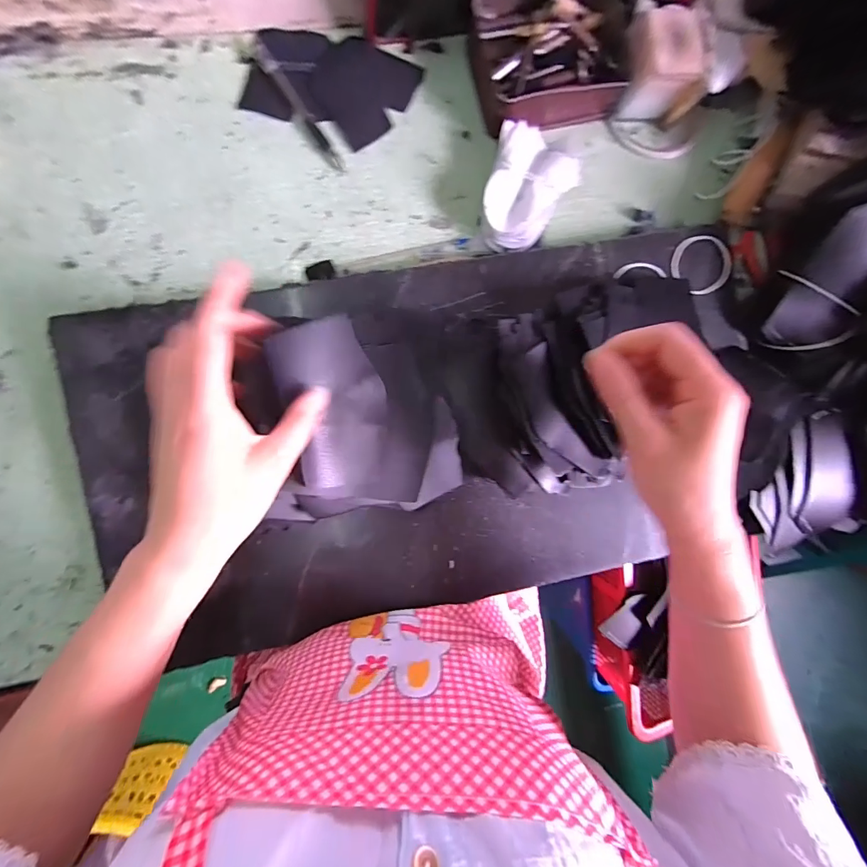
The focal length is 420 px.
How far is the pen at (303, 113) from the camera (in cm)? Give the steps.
Edges: (254, 42), (341, 172)
Real span across the line of sight ≈ 13.5 cm
Span in pixels = √((341 − 254)² + (172 − 42)²) = 156 px
Depth = focal length × real span / span in pixels = 420 × 13.5 / 156 = 36.3 cm
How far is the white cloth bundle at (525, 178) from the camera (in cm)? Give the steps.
Edges: (523, 122), (523, 250)
Real span across the line of sight ≈ 11.6 cm
Span in pixels = 250 − 122 = 128 px
Depth = focal length × real span / span in pixels = 420 × 11.6 / 128 = 38.1 cm
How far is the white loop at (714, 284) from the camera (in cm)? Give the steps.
Edges: (669, 265), (732, 265)
Real span across the line of sight ≈ 5.8 cm
Span in pixels = 732 − 669 = 63 px
Depth = focal length × real span / span in pixels = 420 × 5.8 / 63 = 38.7 cm
